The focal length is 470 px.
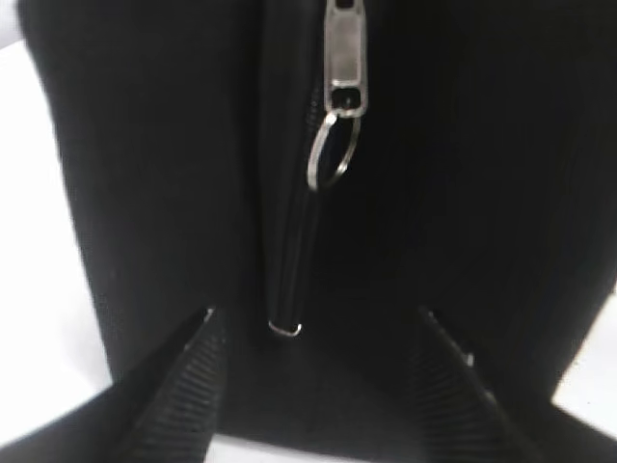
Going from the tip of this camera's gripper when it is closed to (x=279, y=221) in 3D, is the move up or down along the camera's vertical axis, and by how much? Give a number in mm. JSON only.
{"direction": "up", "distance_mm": 34}

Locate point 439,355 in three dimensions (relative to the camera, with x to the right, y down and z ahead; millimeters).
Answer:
(27, 28, 97)

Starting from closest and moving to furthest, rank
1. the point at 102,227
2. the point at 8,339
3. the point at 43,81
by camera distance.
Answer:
the point at 43,81 → the point at 102,227 → the point at 8,339

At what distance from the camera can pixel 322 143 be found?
0.335 feet

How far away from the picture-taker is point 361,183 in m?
0.115

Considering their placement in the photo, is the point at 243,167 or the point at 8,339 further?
the point at 8,339

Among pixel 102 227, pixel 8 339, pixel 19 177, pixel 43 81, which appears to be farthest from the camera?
pixel 19 177

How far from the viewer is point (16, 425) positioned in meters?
0.184

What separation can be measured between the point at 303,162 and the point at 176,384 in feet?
0.169

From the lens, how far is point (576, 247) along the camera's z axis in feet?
0.332

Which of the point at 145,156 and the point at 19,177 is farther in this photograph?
the point at 19,177

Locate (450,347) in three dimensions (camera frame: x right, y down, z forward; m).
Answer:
(0.028, 0.026, 0.095)

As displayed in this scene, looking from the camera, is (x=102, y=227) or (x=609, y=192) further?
(x=102, y=227)

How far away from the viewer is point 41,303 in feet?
0.715

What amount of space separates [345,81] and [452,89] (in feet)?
0.071

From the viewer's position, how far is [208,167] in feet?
0.349

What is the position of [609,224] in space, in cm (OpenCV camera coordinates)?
(6.0, 0.2, 9.6)

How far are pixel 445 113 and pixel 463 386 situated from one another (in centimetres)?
5.4

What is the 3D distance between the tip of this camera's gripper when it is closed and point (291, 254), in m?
0.026

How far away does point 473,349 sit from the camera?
0.315 ft

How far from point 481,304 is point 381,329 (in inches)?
1.18

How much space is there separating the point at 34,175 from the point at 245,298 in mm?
197

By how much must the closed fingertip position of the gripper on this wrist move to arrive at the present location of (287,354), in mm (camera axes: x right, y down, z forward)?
(-9, 8, 27)

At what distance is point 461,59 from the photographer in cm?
9.2

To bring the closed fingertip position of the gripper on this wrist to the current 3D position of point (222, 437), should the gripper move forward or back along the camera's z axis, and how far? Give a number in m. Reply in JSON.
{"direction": "forward", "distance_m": 0.064}

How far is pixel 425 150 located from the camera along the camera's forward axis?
105 millimetres

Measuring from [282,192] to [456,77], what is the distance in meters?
0.045
